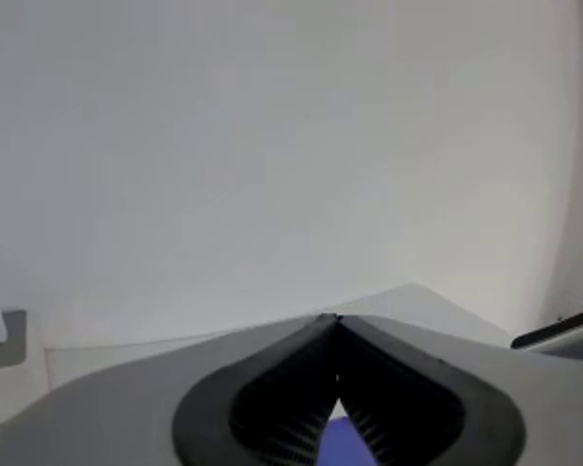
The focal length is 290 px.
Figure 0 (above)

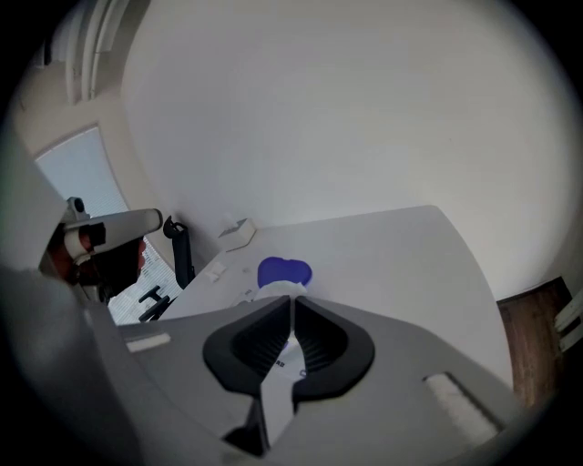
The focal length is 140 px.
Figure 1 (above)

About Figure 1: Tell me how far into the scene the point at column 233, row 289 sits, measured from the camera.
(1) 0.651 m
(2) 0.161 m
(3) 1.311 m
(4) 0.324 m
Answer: 4
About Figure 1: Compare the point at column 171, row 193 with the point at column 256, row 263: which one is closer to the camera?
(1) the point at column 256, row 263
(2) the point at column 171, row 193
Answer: 1
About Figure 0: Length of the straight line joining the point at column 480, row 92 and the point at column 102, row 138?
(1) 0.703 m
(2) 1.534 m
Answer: 1
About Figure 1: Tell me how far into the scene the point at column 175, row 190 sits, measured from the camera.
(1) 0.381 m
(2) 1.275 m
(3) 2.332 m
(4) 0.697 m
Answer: 4
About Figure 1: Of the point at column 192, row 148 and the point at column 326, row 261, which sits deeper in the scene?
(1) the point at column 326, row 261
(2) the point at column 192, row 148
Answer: 2
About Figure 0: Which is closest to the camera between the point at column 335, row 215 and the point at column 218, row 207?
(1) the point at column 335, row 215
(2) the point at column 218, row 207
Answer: 2
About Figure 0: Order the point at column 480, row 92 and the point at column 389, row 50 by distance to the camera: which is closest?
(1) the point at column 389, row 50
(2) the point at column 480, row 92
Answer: 1
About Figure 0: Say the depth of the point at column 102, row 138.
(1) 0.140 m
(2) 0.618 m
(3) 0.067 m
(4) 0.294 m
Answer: 4
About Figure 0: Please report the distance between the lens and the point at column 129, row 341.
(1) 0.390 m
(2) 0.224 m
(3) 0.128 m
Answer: 1
